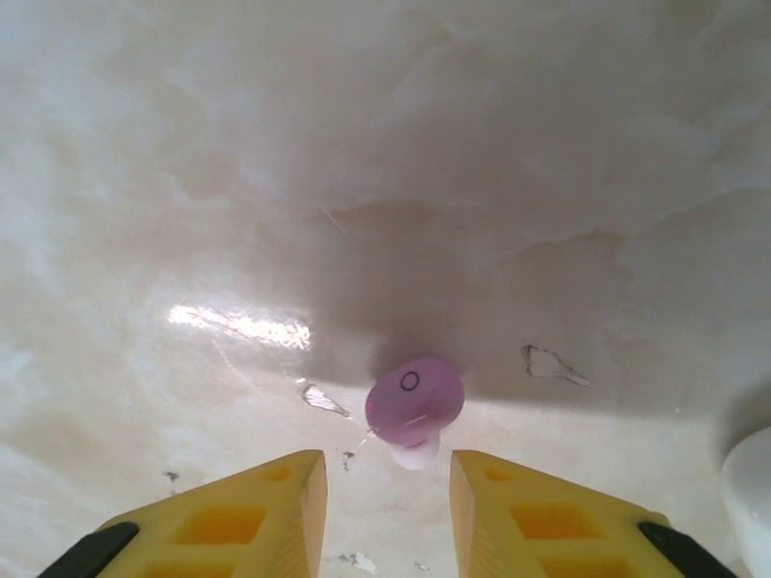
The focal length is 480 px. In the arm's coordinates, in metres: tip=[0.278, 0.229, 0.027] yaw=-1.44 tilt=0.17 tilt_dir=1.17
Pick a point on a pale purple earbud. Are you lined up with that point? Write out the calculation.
Pale purple earbud: at (413, 402)
Where the gripper would land: (394, 444)
Error right in the image: about 0.004 m
Error up in the image: about 0.011 m
Image right, in the arm's axes = (cos(yaw), sin(yaw)) = (cos(-1.44), sin(-1.44)) = (0.130, -0.991)
Image up, in the arm's axes = (-sin(yaw), cos(yaw)) = (0.991, 0.130)
Move = error right * image right + error up * image up = 0.004 * (0.130, -0.991) + 0.011 * (0.991, 0.130) = (0.011, -0.003) m
Goal = tip + move = (0.278, 0.229) + (0.011, -0.003) = (0.289, 0.226) m
Length of the move = sqrt(0.011^2 + (-0.003)^2) = 0.011 m
Lined up (within 0.02 m)? 0.011 < 0.02, so yes
